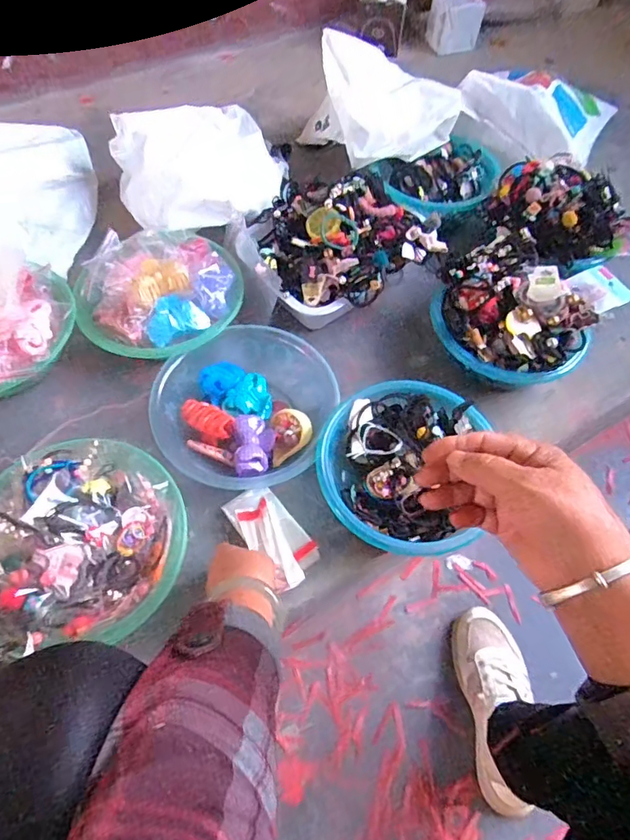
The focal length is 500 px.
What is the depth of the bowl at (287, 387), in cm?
69.1
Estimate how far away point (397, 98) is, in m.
0.81
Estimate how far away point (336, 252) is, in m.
0.73
